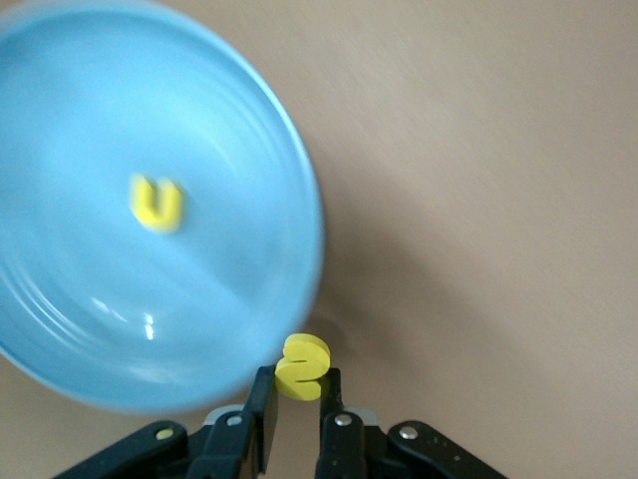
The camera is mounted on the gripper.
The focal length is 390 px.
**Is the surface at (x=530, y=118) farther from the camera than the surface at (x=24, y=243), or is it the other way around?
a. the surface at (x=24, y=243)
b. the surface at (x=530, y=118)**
a

